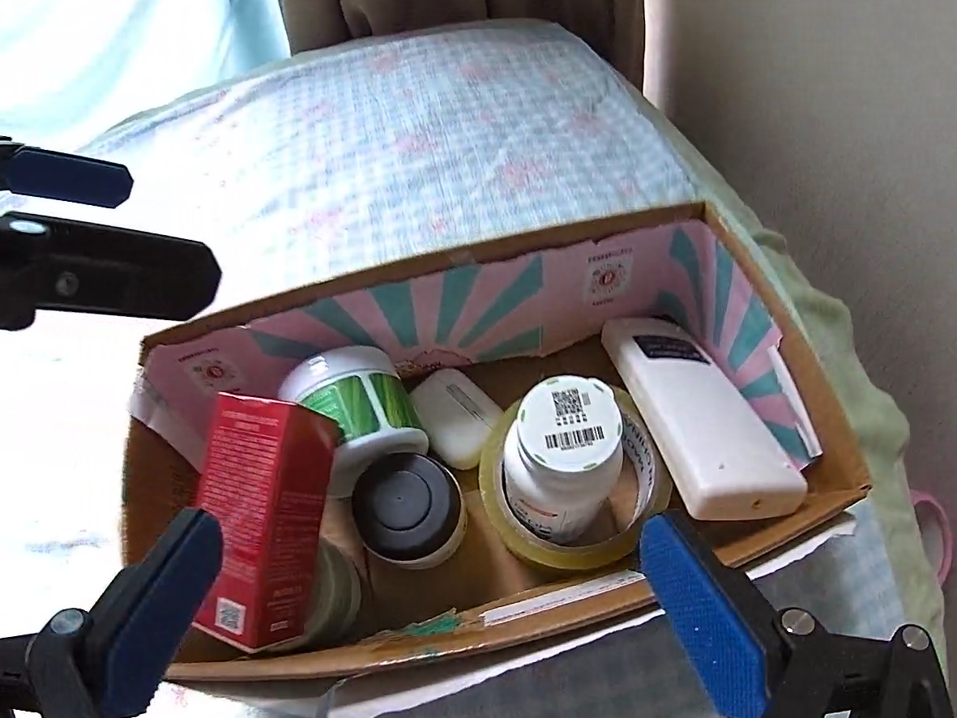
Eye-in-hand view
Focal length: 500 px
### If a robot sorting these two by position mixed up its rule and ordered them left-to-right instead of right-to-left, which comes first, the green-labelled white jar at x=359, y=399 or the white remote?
The green-labelled white jar

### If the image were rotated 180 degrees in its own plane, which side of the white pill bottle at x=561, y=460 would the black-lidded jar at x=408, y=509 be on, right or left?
Right

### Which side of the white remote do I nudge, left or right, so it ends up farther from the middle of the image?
Left

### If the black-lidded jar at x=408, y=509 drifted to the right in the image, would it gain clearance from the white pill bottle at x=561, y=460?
No

